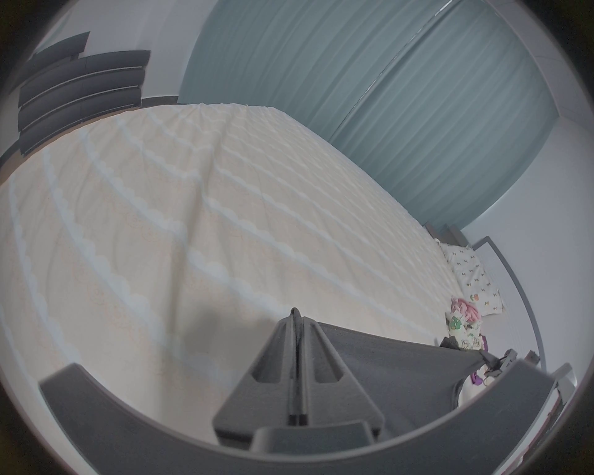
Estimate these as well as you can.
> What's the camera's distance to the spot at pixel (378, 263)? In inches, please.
12.9
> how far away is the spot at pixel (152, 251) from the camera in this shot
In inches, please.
4.8
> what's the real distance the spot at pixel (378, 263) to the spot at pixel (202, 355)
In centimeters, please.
34.4
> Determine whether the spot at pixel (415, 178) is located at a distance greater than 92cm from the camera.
Yes
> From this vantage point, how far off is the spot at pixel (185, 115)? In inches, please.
10.9
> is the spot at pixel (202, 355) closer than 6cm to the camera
No
